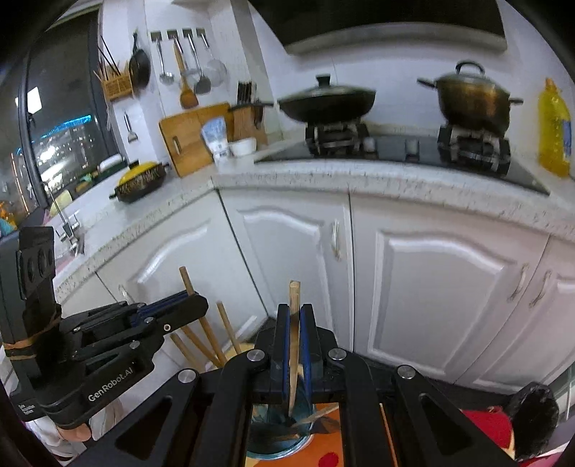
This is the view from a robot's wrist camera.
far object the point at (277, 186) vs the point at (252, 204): The point at (252, 204)
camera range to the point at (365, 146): 441 millimeters
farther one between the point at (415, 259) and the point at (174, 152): The point at (174, 152)
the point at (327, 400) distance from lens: 68 millimeters
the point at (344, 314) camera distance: 693 millimeters
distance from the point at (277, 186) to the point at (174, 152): 574 millimeters
